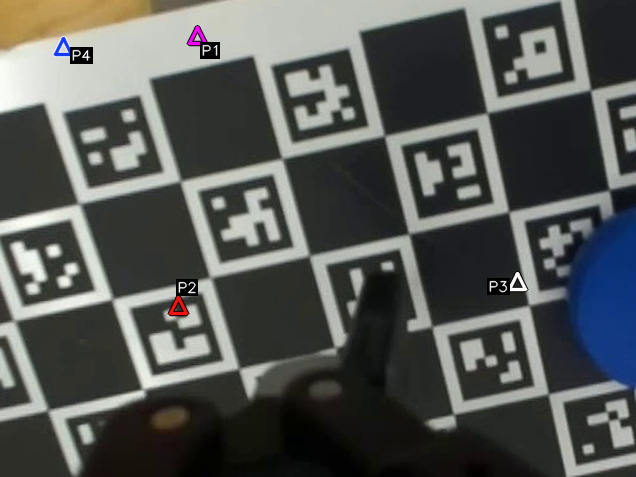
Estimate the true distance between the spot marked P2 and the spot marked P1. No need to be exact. The vector from the spot marked P2 to the spot marked P1 has a length of 53 millimeters.
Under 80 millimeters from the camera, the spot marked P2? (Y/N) N.
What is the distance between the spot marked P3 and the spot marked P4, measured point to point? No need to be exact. The segment joining the spot marked P3 and the spot marked P4 has a length of 96 millimeters.
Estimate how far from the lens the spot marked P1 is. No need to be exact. Seen from the camera, the spot marked P1 lies at a depth of 165 millimeters.
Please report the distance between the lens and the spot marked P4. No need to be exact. The scene depth at the spot marked P4 is 169 millimeters.
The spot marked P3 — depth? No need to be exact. The image puts the spot marked P3 at a depth of 170 millimeters.
